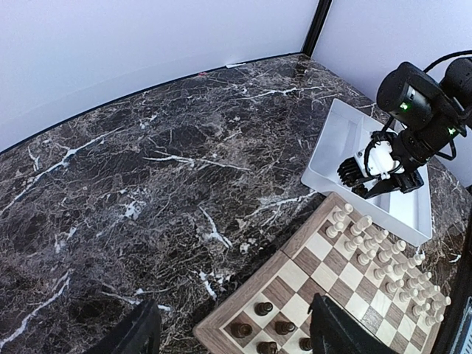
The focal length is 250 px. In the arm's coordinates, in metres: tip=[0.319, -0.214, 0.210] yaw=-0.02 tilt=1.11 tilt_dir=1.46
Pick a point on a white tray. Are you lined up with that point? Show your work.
White tray: at (384, 208)
Where the gripper would land if it went straight down: (204, 336)
Gap right in the image ≈ 0.301 m
Gap up in the image ≈ 0.185 m
Image right, in the arm's axes = (cos(yaw), sin(yaw)) = (cos(-0.02), sin(-0.02)) = (1.000, -0.020)
Image up, in the arm's axes = (-sin(yaw), cos(yaw)) = (0.020, 1.000)
Move = gap right * image right + gap up * image up = 0.301 * (1.000, -0.020) + 0.185 * (0.020, 1.000) = (0.305, 0.179) m
Target = tip + move = (0.319, -0.214) + (0.305, 0.179) = (0.624, -0.035) m
Length of the move = sqrt(0.305^2 + 0.179^2) = 0.354 m
Lined up (within 0.02 m)? 0.354 >= 0.02, so no
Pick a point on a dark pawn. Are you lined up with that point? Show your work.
Dark pawn: at (240, 330)
Where the gripper would land if it went straight down: (204, 336)
Gap right in the image ≈ 0.035 m
Gap up in the image ≈ 0.007 m
Image right, in the arm's axes = (cos(yaw), sin(yaw)) = (cos(-0.02), sin(-0.02)) = (1.000, -0.020)
Image up, in the arm's axes = (-sin(yaw), cos(yaw)) = (0.020, 1.000)
Move = gap right * image right + gap up * image up = 0.035 * (1.000, -0.020) + 0.007 * (0.020, 1.000) = (0.035, 0.006) m
Target = tip + move = (0.319, -0.214) + (0.035, 0.006) = (0.354, -0.208) m
Length of the move = sqrt(0.035^2 + 0.006^2) = 0.036 m
Lined up (within 0.02 m)? 0.036 >= 0.02, so no
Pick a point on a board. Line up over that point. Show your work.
Board: at (313, 263)
Where the gripper would land if it went straight down: (204, 336)
Gap right in the image ≈ 0.133 m
Gap up in the image ≈ 0.087 m
Image right, in the arm's axes = (cos(yaw), sin(yaw)) = (cos(-0.02), sin(-0.02)) = (1.000, -0.020)
Image up, in the arm's axes = (-sin(yaw), cos(yaw)) = (0.020, 1.000)
Move = gap right * image right + gap up * image up = 0.133 * (1.000, -0.020) + 0.087 * (0.020, 1.000) = (0.135, 0.084) m
Target = tip + move = (0.319, -0.214) + (0.135, 0.084) = (0.454, -0.130) m
Length of the move = sqrt(0.135^2 + 0.084^2) = 0.159 m
Lined up already (within 0.02 m)? 0.159 >= 0.02, so no
